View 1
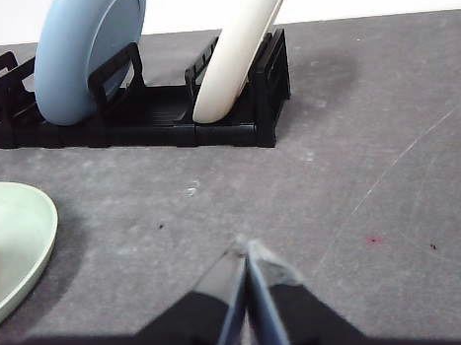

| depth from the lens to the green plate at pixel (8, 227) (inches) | 14.6 |
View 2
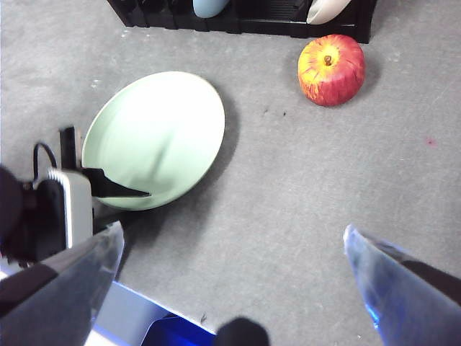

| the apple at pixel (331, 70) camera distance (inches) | 13.1 |
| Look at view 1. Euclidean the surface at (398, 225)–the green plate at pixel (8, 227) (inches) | 11.9 |
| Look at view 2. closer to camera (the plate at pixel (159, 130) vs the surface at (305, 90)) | surface at (305, 90) |
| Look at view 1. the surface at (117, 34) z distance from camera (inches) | 18.1 |
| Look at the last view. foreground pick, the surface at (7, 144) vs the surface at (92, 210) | surface at (92, 210) |
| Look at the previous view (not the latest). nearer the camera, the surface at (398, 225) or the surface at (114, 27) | surface at (398, 225) |
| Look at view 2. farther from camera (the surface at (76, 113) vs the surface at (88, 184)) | surface at (76, 113) |
